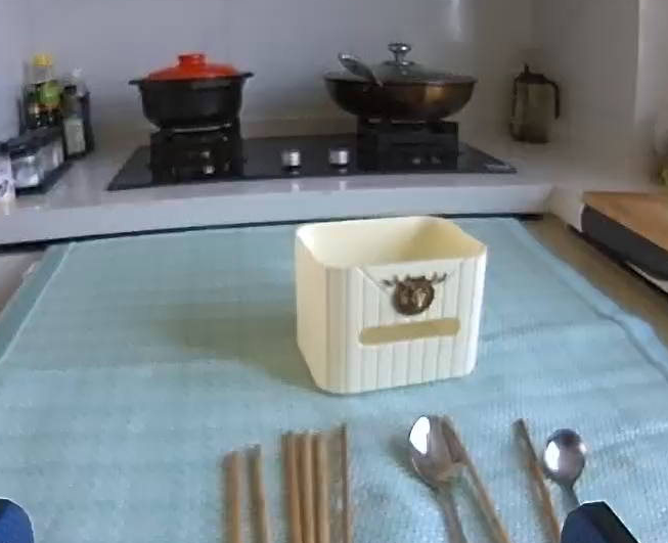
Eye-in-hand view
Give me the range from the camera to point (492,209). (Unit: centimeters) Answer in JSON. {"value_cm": 106.2}
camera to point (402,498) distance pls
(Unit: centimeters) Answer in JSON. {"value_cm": 42.9}
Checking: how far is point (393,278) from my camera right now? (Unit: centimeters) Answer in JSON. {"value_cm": 53.0}
